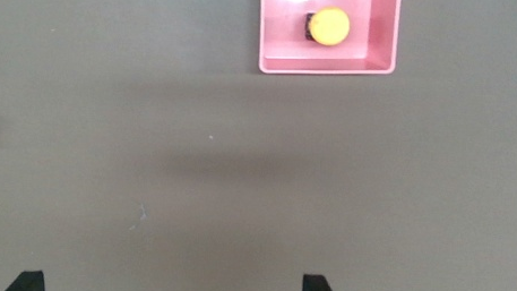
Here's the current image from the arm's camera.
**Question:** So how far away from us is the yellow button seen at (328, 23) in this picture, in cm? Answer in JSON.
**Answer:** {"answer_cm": 45.0}

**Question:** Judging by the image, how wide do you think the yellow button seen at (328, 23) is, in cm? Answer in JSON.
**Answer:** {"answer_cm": 4.1}

